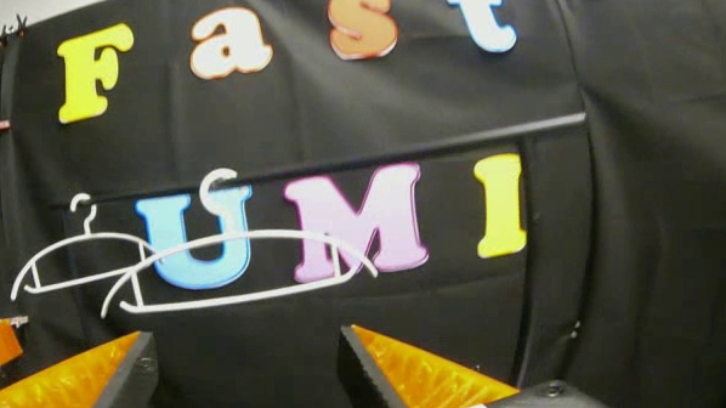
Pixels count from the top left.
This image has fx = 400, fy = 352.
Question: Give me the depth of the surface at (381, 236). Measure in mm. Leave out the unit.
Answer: 980

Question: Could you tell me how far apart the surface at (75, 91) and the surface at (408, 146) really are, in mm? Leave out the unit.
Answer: 958

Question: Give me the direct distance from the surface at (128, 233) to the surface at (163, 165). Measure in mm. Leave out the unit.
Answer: 232

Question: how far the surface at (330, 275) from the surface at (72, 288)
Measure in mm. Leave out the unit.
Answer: 728

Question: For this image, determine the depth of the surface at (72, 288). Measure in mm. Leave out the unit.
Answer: 845

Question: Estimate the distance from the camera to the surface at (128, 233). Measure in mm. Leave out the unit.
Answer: 882

